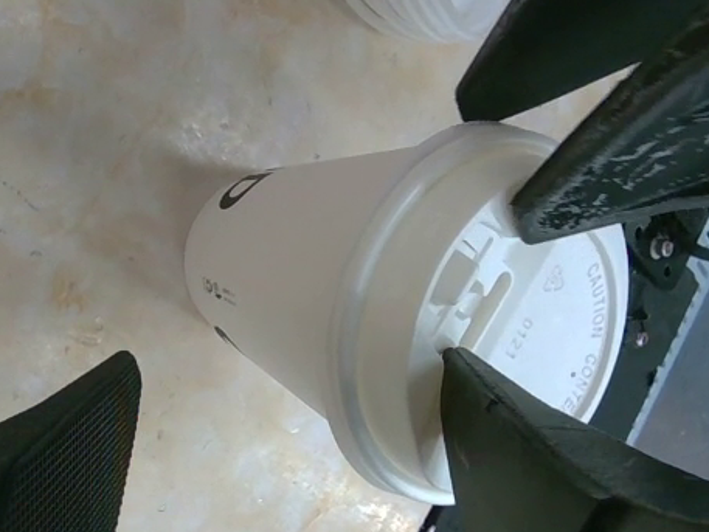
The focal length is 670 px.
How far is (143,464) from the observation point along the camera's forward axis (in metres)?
0.230

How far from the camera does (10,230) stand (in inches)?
7.57

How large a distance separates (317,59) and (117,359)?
154mm

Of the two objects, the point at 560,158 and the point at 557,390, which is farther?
the point at 557,390

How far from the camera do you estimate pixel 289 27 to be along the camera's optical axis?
241 millimetres

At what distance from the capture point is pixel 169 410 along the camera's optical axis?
234mm

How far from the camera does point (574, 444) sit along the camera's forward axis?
9.4 centimetres

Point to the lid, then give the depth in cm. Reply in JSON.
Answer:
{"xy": [504, 328], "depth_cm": 15.1}

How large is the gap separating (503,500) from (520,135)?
0.076m

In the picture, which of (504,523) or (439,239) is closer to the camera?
(504,523)

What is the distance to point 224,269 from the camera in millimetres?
197

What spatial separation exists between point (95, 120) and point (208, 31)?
50 millimetres

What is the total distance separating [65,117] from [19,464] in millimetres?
145

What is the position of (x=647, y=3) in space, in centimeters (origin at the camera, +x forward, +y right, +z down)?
(14.1, 5.8, -5.3)

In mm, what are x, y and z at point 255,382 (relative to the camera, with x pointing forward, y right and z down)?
(254, -39, 45)

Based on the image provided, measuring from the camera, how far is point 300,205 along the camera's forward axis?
0.558 feet

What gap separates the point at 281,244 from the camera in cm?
16.8

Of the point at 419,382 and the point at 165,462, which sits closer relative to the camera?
the point at 419,382
